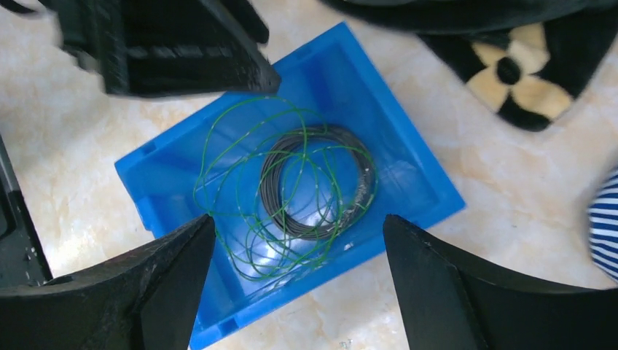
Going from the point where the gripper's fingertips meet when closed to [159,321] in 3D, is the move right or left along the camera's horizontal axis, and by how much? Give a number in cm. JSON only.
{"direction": "left", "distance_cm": 4.1}

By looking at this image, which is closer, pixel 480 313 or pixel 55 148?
pixel 480 313

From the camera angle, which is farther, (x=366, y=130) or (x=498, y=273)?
(x=366, y=130)

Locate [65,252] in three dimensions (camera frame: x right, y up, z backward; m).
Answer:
(-0.286, -0.088, -0.365)

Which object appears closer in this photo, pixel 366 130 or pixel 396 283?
pixel 396 283

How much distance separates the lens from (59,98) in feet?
1.299

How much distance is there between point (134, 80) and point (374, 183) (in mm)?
226

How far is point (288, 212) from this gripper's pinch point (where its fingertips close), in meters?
0.176

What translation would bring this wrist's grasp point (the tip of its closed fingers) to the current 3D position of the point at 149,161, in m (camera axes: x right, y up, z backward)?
(-0.120, 0.033, -0.095)

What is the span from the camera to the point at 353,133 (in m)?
0.322

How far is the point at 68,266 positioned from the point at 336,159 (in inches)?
13.10

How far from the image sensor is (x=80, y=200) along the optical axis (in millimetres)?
371

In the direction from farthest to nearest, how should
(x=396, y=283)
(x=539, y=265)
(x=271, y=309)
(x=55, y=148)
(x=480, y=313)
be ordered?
1. (x=55, y=148)
2. (x=539, y=265)
3. (x=271, y=309)
4. (x=396, y=283)
5. (x=480, y=313)

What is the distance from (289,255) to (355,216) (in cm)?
7.6

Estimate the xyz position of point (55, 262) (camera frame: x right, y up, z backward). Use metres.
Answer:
(-0.297, -0.100, -0.365)

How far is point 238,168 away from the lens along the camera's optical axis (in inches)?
13.34

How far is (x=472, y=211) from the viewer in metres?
0.295

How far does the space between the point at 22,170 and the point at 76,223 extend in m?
0.109

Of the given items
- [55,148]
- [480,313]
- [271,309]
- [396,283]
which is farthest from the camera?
[55,148]

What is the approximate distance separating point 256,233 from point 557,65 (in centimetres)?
32.4

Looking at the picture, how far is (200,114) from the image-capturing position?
0.762 feet

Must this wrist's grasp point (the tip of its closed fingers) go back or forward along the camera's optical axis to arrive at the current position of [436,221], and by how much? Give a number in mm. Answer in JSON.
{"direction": "forward", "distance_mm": 45}

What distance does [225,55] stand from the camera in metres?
0.157

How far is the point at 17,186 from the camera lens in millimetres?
389

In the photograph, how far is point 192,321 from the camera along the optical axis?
12.0 cm

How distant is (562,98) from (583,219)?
0.361 feet

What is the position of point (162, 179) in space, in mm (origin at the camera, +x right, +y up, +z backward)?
(-130, -2, -279)
